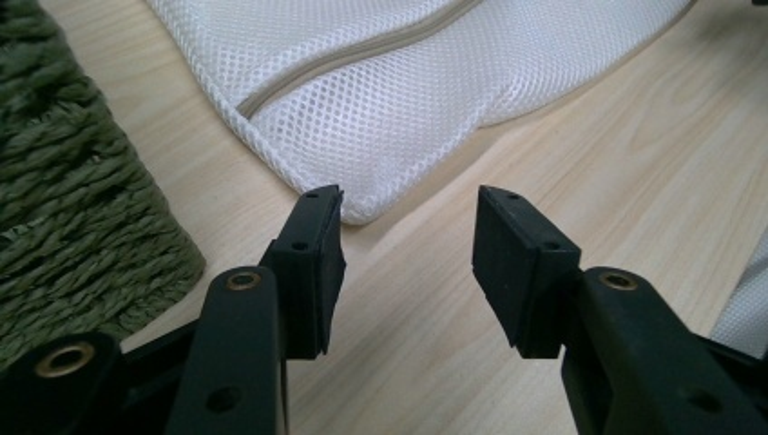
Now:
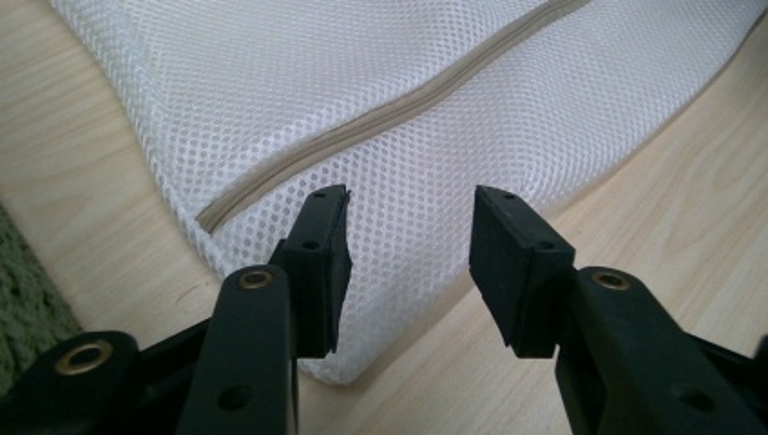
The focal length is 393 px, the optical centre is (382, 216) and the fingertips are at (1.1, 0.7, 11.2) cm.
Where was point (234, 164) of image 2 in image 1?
[268, 65]
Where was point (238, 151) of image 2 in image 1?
[270, 56]
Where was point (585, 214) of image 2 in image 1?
[562, 119]
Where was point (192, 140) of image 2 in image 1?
[232, 48]
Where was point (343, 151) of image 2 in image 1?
[358, 61]
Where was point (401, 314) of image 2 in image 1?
[410, 173]
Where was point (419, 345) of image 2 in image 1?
[424, 206]
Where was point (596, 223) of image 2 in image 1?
[571, 126]
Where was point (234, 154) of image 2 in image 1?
[268, 59]
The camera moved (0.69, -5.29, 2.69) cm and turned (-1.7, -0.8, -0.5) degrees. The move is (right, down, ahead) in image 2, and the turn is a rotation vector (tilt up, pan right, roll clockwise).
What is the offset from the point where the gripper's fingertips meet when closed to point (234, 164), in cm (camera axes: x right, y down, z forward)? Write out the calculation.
Match in image 1: (268, 65)
Lens distortion: small
Corrected for the turn = (268, 65) rotated by (1.7, 0.8, 0.5) degrees = (274, 51)
Shift in y = 51 - 164 = -113 px
Pixels from centre = 51 - 216 = -165 px
Depth = (focal length * move down - pixels from centre * move ahead) / shift = (393 * (-5.29) - (-165) * 2.69) / (-113) = (-2078.97 - (-443.85)) / (-113) = -1635.12 / (-113) = 14.5 cm
Right of the camera = (x - centre x) * depth / focal length = (234 - 382) * 14.5 / 393 = -5.5 cm
Down from the camera = (y - centre y) * depth / focal length = (164 - 216) * 14.5 / 393 = -1.9 cm
From the fingertips = (right, down, depth) - fingertips = (-5.5, -1.9, 14.5) - (1.1, 0.7, 11.2) = (-6.6, -2.6, 3.3) cm
Between the fingers? no
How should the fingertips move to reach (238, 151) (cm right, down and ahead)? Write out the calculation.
Match in image 1: (270, 56)
Lens distortion: small
Corrected for the turn = (270, 56) rotated by (1.7, 0.8, 0.5) degrees = (276, 42)
Shift in y = 42 - 151 = -109 px
Pixels from centre = 42 - 216 = -174 px
Depth = (focal length * move down - pixels from centre * move ahead) / shift = (393 * (-5.29) - (-174) * 2.69) / (-109) = (-2078.97 - (-468.06)) / (-109) = -1610.91 / (-109) = 14.8 cm
Right of the camera = (x - centre x) * depth / focal length = (238 - 382) * 14.8 / 393 = -5.4 cm
Down from the camera = (y - centre y) * depth / focal length = (151 - 216) * 14.8 / 393 = -2.4 cm
From the fingertips = (right, down, depth) - fingertips = (-5.4, -2.4, 14.8) - (1.1, 0.7, 11.2) = (-6.5, -3.1, 3.6) cm
Between the fingers? no
